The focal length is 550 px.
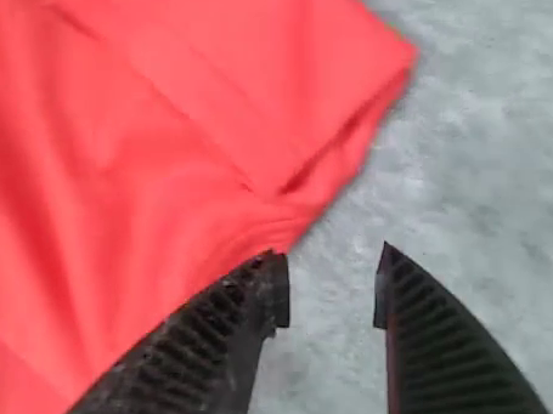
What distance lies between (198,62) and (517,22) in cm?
11.6

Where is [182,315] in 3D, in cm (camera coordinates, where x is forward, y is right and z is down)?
(11.2, -1.9, 2.2)

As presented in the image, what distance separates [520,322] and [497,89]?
9.4 cm

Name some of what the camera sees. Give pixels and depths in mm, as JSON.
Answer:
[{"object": "red shirt", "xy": [101, 107], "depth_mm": 205}]

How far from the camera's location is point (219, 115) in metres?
0.20

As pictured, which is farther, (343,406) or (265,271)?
(343,406)

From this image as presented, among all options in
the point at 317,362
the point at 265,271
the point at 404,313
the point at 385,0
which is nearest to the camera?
the point at 404,313

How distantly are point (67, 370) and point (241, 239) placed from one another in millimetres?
90

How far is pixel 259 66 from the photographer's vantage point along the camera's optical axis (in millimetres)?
202

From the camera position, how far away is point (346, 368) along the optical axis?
22.6 centimetres

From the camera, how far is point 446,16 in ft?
0.65

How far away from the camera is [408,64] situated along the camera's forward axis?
0.20 meters

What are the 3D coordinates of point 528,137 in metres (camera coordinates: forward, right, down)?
(0.206, 0.095, -0.026)

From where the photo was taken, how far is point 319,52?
0.659 ft

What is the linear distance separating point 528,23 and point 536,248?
0.09m

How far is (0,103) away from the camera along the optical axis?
8.09 inches

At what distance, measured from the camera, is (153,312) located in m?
0.22

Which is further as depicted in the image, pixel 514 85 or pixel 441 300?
pixel 514 85
